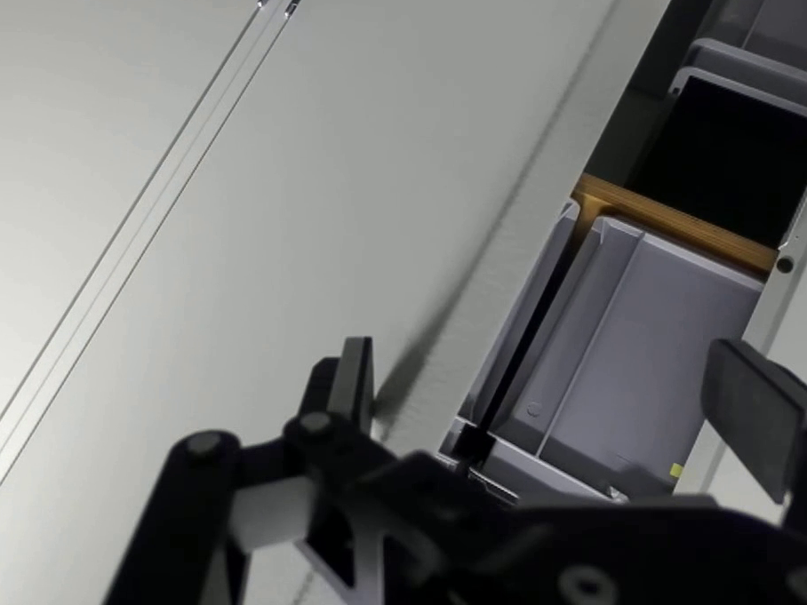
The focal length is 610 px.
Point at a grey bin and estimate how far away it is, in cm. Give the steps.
Location: (601, 408)
Endpoints: (572, 476), (682, 247)
Size in pixels = √((682 − 572)² + (476 − 247)²) = 254 px
True size ≈ 26.8 cm
Depth = focal length × true size / size in pixels = 610 × 26.8 / 254 = 64.4 cm
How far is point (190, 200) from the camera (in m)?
0.706
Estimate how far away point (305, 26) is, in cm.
74.0
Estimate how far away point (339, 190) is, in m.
0.684
